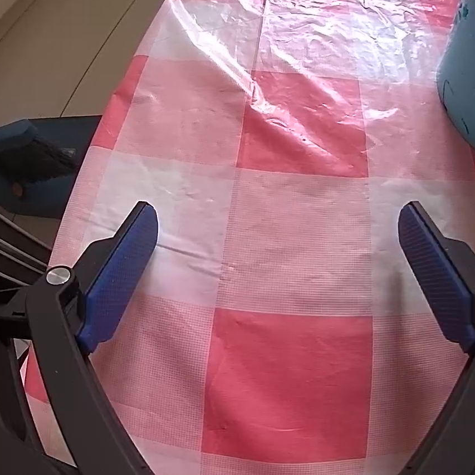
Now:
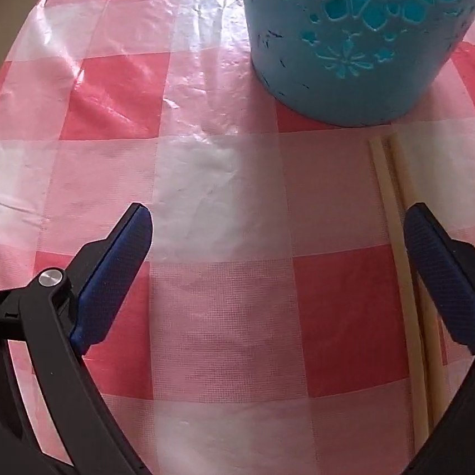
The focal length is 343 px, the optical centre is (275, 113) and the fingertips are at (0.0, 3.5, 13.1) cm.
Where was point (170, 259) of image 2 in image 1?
[393, 312]
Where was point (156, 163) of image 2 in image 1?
[370, 207]
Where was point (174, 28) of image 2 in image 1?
[354, 53]
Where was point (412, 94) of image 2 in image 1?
out of view
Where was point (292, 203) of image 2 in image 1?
out of view
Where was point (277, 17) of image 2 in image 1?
out of view
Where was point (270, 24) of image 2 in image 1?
out of view
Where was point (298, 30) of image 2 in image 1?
out of view
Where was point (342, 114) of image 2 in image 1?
out of view
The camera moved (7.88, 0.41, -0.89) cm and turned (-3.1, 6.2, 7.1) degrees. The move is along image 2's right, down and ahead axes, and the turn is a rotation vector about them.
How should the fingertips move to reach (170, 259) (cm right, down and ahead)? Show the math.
Same point in image 1: (393, 312)
Lens distortion: too large to triangulate
Depth ≈ 11.8 cm
Right of the camera ≈ -4.0 cm
Down from the camera ≈ 5.6 cm
Offset = (right, down, depth) - fingertips = (-4.0, 5.6, 11.8) - (0.0, 3.5, 13.1) = (-4.0, 2.1, -1.3) cm
Between the fingers? maybe
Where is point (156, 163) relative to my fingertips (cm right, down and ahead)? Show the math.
Same point in image 1: (370, 207)
Lens distortion: small
Without the rotation = (370, 207) rotated by (3.1, -6.2, -7.1) degrees = (339, 176)
Parallax in x = 339 - 156 = 183 px
Pixels from centre = 339 - 275 = 64 px
Depth = (focal length * move right - pixels from centre * move ahead) / parallax = (343 * 7.88 - 64 * (-0.89)) / 183 = (2702.84 - (-56.96)) / 183 = 2759.8 / 183 = 15.1 cm
Right of the camera ≈ -5.5 cm
Down from the camera ≈ 2.3 cm
Offset = (right, down, depth) - fingertips = (-5.5, 2.3, 15.1) - (0.0, 3.5, 13.1) = (-5.5, -1.2, 2.0) cm
Between the fingers? no
